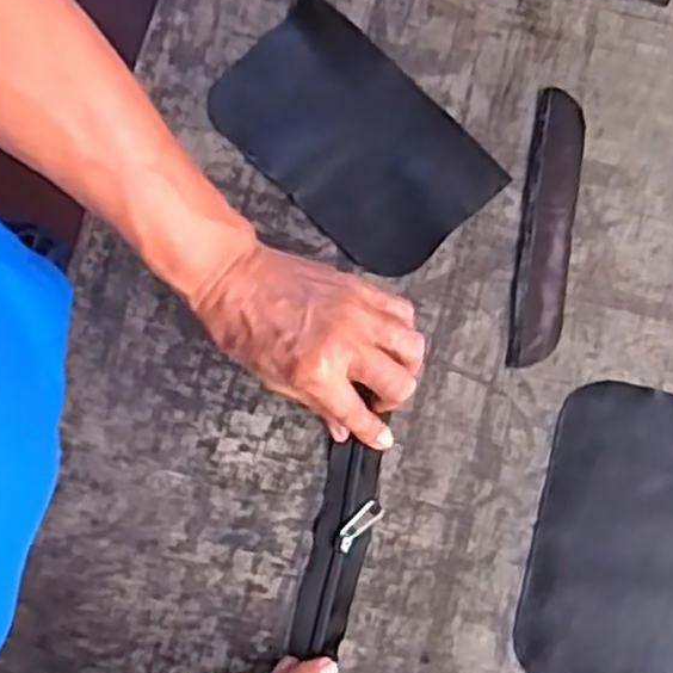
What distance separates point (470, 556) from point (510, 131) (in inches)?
10.99

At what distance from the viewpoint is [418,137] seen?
58.0cm

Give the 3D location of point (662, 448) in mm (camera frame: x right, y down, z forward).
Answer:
(205, 70, 513)

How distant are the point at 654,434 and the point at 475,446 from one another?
113mm

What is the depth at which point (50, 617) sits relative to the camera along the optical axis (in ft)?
1.777

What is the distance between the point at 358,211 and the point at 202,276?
0.139 m

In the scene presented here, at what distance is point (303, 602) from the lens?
0.520 meters

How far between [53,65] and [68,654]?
0.338m

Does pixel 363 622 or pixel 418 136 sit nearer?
pixel 363 622

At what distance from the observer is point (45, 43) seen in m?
0.404

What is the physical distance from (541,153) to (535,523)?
9.50 inches

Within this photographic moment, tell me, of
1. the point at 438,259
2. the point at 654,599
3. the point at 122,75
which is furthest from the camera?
the point at 438,259

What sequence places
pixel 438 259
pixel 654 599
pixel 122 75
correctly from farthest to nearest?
pixel 438 259
pixel 654 599
pixel 122 75

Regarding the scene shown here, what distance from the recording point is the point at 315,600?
0.518 meters

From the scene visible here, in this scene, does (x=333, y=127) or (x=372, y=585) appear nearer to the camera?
(x=372, y=585)

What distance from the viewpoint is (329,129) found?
588mm

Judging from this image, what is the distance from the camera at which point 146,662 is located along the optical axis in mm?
527

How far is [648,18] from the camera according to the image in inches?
22.85

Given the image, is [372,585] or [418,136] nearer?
[372,585]

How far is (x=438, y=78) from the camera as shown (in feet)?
1.917

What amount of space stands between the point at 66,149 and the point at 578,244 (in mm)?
307

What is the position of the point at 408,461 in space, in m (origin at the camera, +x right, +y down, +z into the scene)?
(0.046, 0.078, 0.534)

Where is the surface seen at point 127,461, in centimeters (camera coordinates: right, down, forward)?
(-12.8, 7.9, 55.8)
